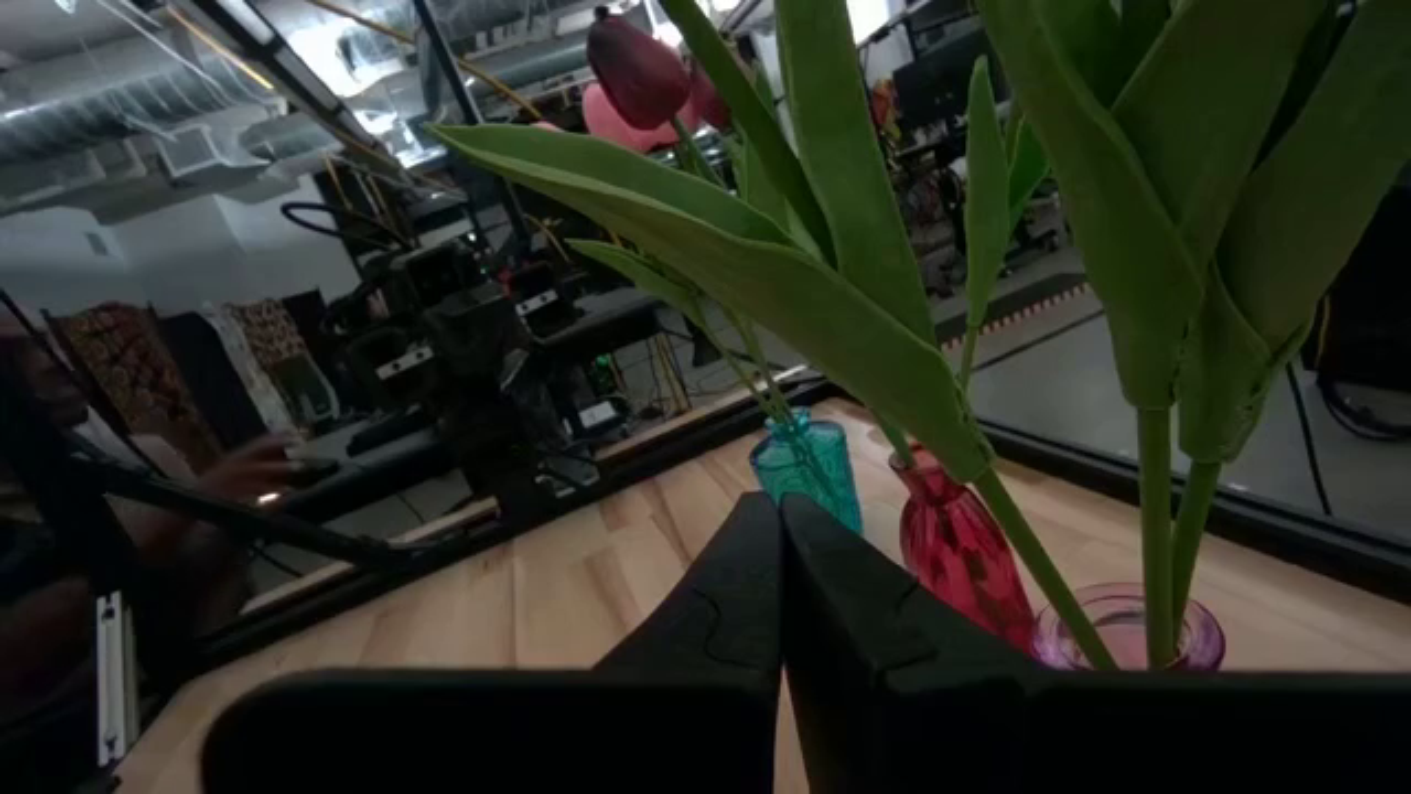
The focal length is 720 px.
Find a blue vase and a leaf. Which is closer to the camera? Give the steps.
Blue vase: pixel (777, 459), depth ≈ 49.9 cm
Leaf: pixel (834, 133), depth ≈ 12.6 cm
Comparison: 12.6 < 49.9
Answer: leaf
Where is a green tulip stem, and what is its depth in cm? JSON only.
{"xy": [1202, 481], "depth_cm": 11.0}
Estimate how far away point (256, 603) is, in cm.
79.2
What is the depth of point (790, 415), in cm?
48.4
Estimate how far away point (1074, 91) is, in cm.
9.1
